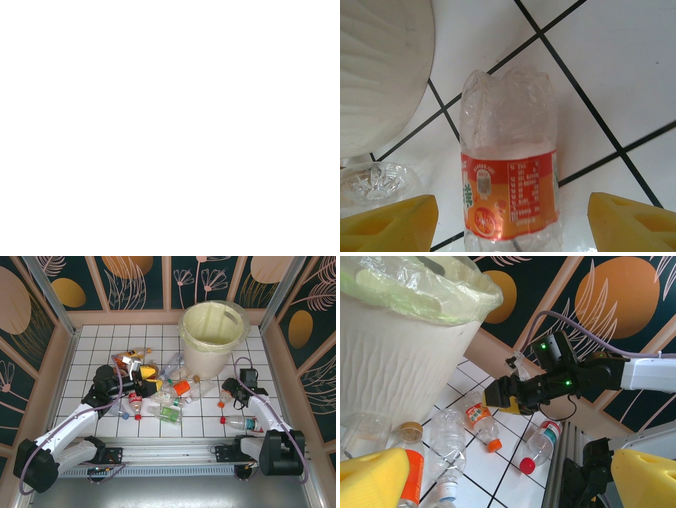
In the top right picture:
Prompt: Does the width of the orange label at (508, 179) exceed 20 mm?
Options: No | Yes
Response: Yes

